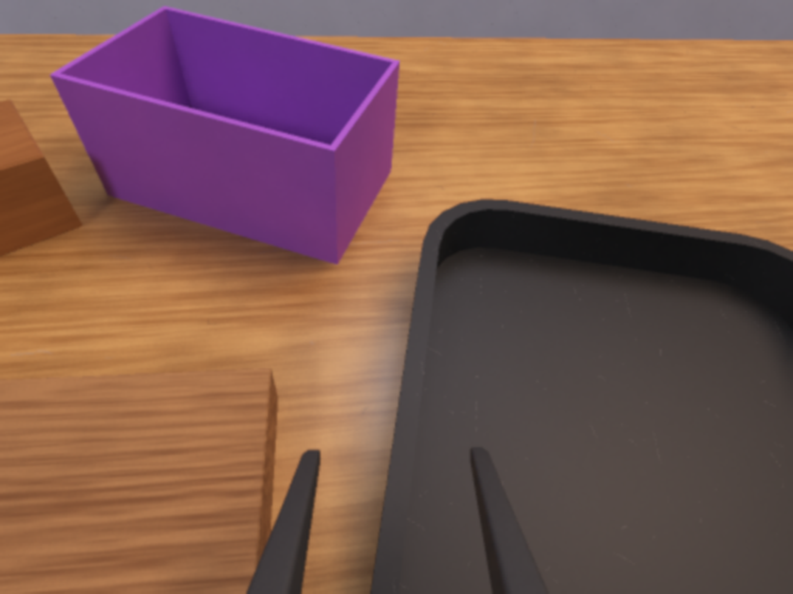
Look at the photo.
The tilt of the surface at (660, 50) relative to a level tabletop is 0°.
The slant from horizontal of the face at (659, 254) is 90°.
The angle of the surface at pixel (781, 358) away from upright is 90°.
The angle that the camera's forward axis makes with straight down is 39°.
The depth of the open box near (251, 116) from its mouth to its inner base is 5.6 cm.
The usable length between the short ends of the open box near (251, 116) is 11.2 cm.
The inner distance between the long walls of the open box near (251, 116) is 6.7 cm.
